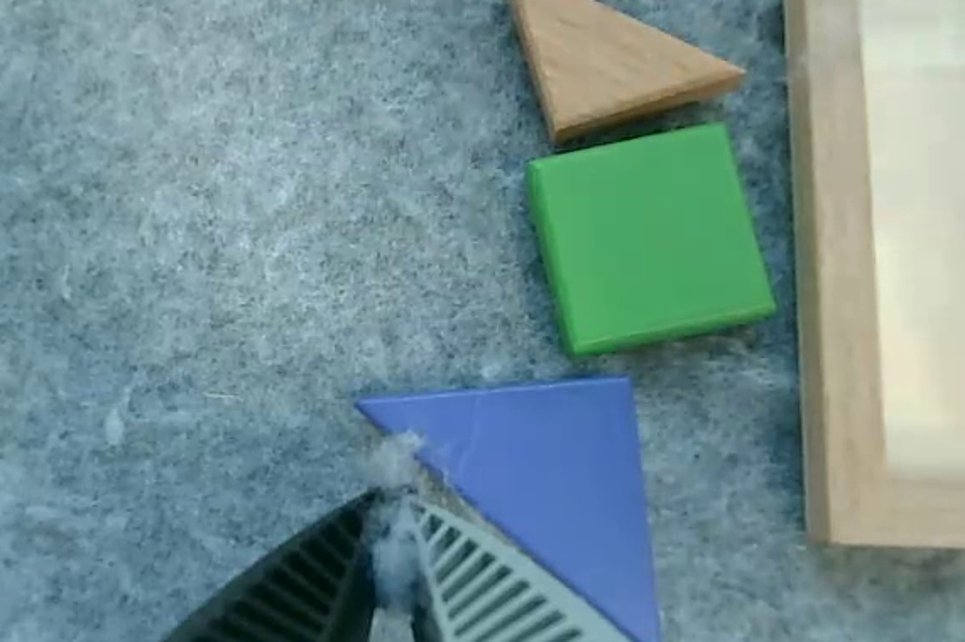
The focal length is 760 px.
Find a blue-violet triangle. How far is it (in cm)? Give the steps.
Position in the image: (556, 482)
Edge pixels: (506, 531), (629, 383)
Size in the image = sqrt((629 - 506)^2 + (531 - 383)^2) = 192 px
Real size ≈ 3.2 cm
Distance from the camera = focal length * real size / size in the image = 760 * 3.2 / 192 = 12.7 cm
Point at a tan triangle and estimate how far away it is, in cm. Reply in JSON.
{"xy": [599, 58], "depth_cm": 13.5}
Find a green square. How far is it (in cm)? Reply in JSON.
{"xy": [648, 239], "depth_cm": 13.0}
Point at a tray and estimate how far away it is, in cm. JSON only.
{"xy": [835, 318], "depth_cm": 12.5}
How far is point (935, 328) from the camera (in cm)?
13.1
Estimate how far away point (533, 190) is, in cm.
13.3
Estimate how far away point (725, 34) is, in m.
0.142
